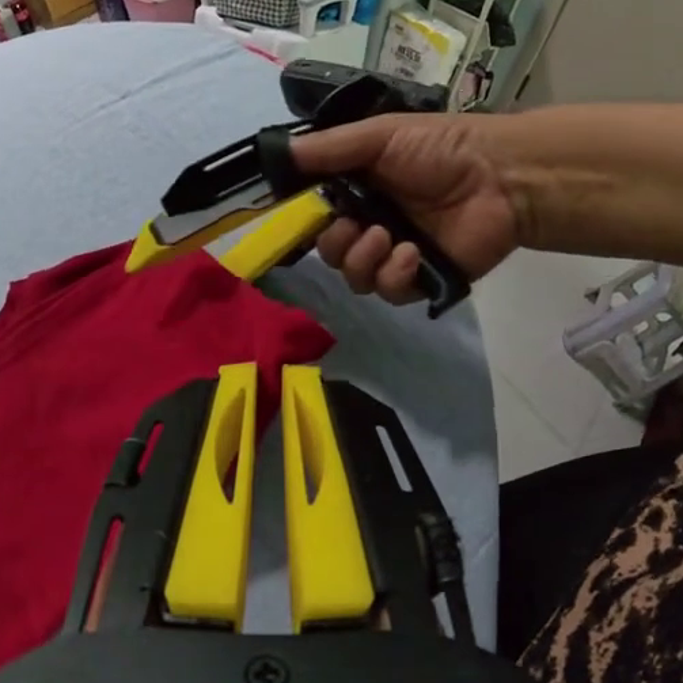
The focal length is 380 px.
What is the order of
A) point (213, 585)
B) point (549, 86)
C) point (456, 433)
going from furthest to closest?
1. point (549, 86)
2. point (456, 433)
3. point (213, 585)

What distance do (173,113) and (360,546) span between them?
49.1 cm

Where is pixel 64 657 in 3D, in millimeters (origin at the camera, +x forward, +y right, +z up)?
(34, -39, -47)

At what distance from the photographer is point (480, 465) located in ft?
1.031

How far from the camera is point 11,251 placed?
28.3 cm

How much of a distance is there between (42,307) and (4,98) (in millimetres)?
447

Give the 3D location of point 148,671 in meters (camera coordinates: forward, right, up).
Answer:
(0.036, -0.025, -0.047)

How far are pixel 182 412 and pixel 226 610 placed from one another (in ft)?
0.175

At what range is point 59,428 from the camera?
0.734 feet

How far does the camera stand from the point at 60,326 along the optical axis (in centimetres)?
25.3

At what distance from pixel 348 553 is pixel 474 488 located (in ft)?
0.900

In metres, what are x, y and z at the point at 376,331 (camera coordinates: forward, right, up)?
(0.333, 0.031, 0.009)

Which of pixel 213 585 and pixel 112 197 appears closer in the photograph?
pixel 213 585

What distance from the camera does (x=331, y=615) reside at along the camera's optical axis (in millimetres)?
58

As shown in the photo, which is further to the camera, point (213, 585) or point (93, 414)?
point (93, 414)

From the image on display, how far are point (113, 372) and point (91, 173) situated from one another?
0.247 metres

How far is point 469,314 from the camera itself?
0.370m

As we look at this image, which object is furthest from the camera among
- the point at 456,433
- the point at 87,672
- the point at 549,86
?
the point at 549,86

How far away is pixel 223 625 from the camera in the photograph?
0.175ft

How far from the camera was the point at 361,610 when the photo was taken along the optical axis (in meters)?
0.059

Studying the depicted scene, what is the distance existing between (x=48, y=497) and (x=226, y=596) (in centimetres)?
24.7

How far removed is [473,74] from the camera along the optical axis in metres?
1.504

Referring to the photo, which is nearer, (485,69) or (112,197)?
(112,197)
